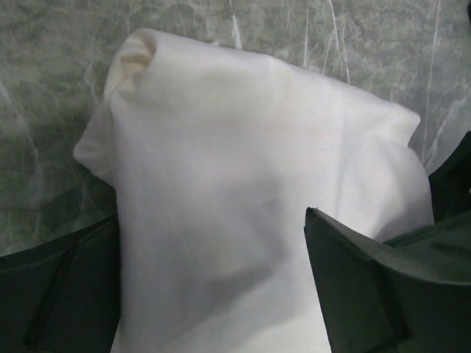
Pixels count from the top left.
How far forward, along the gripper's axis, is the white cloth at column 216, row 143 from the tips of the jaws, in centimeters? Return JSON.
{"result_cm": 3.0}
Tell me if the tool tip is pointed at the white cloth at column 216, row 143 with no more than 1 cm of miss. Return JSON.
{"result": false}
